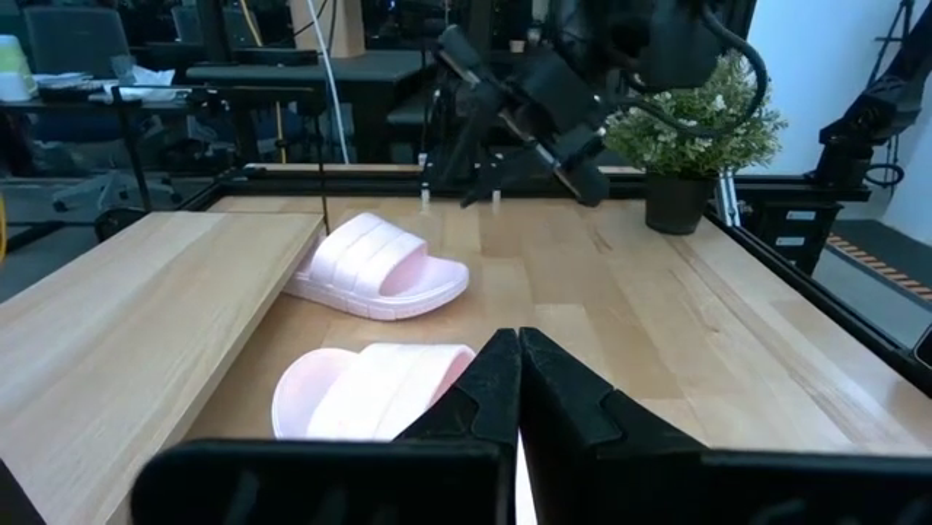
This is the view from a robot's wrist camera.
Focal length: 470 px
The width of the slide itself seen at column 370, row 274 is 94 mm.
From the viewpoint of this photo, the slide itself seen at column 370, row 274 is 420 mm away.
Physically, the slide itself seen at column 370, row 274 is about 137 mm in length.
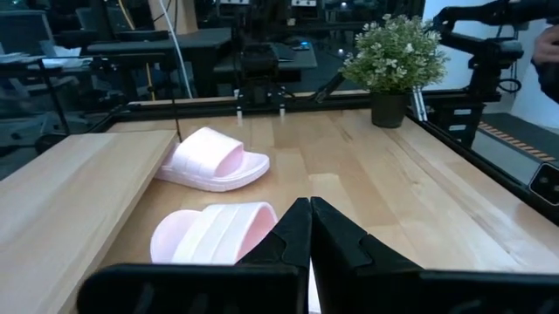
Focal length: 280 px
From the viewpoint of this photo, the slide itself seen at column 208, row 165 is 416 mm away.
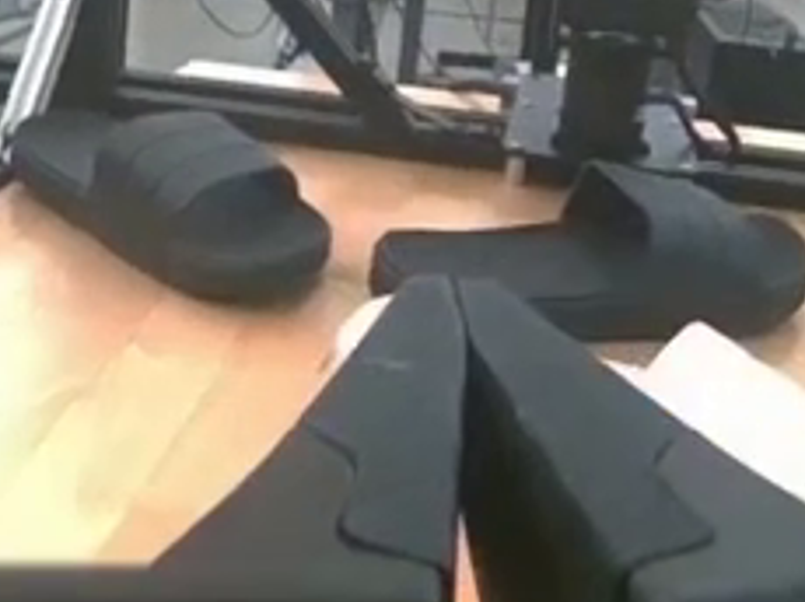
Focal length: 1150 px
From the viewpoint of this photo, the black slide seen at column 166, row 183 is 575 mm away.
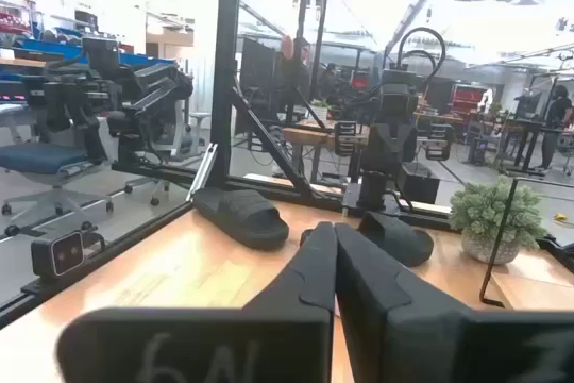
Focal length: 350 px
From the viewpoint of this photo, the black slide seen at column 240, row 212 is 577 mm away.
